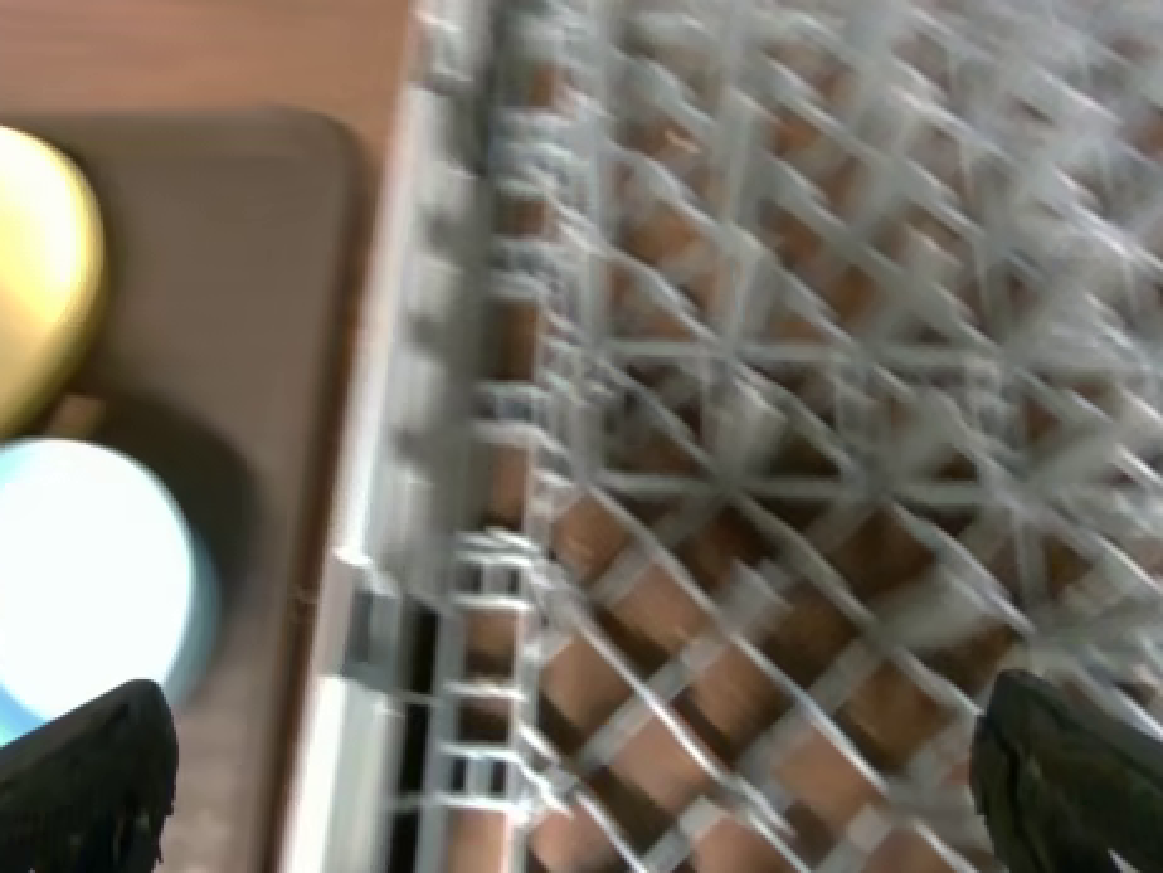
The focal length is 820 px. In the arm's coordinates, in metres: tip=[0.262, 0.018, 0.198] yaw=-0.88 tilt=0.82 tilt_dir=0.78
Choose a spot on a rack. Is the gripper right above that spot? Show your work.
Rack: pixel (897, 378)
Spot straight below the gripper: (616, 773)
Error right in the image ≈ 0.111 m
Error up in the image ≈ 0.143 m
Image right, in the arm's axes = (cos(yaw), sin(yaw)) = (cos(-0.88), sin(-0.88)) = (0.637, -0.771)
Image up, in the arm's axes = (-sin(yaw), cos(yaw)) = (0.771, 0.637)
Move = error right · image right + error up · image up = 0.111 · (0.637, -0.771) + 0.143 · (0.771, 0.637) = (0.181, 0.006) m
New position = tip + move = (0.262, 0.018) + (0.181, 0.006) = (0.443, 0.024) m
Distance to move = √(0.181² + 0.006²) = 0.181 m
Lined up (within 0.02 m)? 0.181 ≥ 0.02, so no
